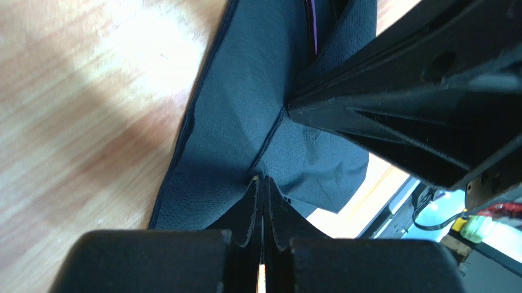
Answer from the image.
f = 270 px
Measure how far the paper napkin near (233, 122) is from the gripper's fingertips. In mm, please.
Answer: 44 millimetres
